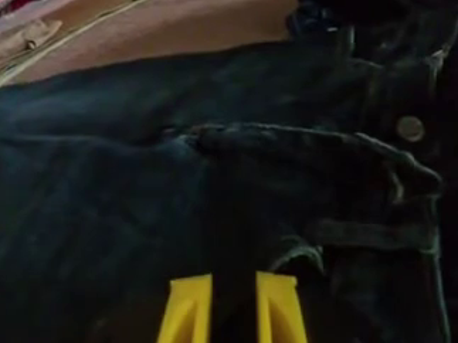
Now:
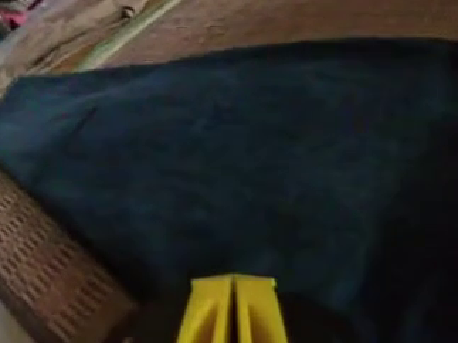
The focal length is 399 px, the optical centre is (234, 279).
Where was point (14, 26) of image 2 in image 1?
out of view
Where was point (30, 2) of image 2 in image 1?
out of view
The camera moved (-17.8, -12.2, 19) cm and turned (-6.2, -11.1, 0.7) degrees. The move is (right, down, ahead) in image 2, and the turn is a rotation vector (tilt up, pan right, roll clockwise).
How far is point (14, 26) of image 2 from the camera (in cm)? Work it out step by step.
Match in image 1: out of view, so can't triangulate
Depth by eye ≈ 192.0 cm
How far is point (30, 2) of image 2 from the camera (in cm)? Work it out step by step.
Match in image 1: out of view, so can't triangulate
Depth by eye ≈ 181.9 cm
